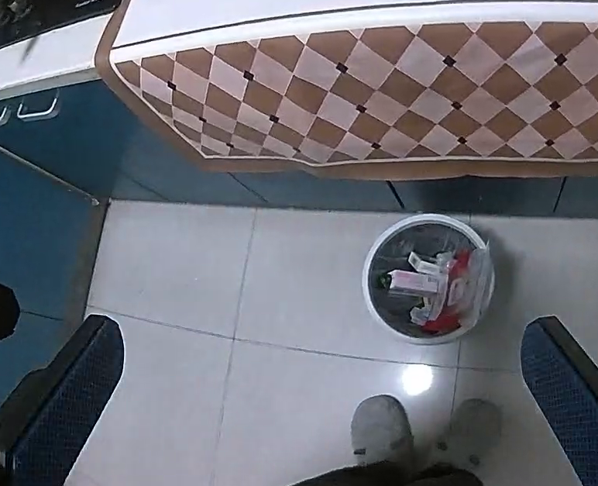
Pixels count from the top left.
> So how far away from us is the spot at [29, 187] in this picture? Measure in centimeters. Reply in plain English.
The spot at [29, 187] lies at roughly 122.3 centimeters from the camera.
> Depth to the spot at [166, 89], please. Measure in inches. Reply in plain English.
In camera coordinates, the spot at [166, 89] has a depth of 23.6 inches.
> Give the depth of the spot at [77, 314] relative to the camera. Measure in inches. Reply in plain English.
The spot at [77, 314] is at a depth of 56.9 inches.
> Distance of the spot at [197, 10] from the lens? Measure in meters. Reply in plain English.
The estimated depth of the spot at [197, 10] from the camera is 0.526 meters.
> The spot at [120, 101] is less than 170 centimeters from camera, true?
yes
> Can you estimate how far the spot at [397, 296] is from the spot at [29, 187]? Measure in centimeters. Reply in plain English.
The distance from the spot at [29, 187] to the spot at [397, 296] is 104.9 centimeters.
